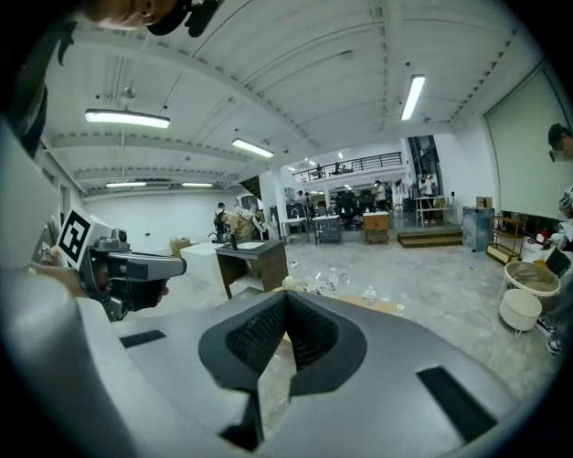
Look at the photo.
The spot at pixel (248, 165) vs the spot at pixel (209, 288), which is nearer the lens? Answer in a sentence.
The nearer to the camera, of the spot at pixel (248, 165) and the spot at pixel (209, 288), is the spot at pixel (209, 288).
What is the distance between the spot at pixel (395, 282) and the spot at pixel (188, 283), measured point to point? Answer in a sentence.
The distance of the spot at pixel (395, 282) from the spot at pixel (188, 283) is about 349 centimeters.
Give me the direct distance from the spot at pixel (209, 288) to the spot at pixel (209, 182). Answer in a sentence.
The spot at pixel (209, 288) and the spot at pixel (209, 182) sit about 403 centimeters from each other.
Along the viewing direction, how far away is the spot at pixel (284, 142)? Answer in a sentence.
From where the picture was taken, the spot at pixel (284, 142) is about 315 centimeters away.
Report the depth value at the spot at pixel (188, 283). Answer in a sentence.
The camera sees the spot at pixel (188, 283) at a depth of 232 centimeters.
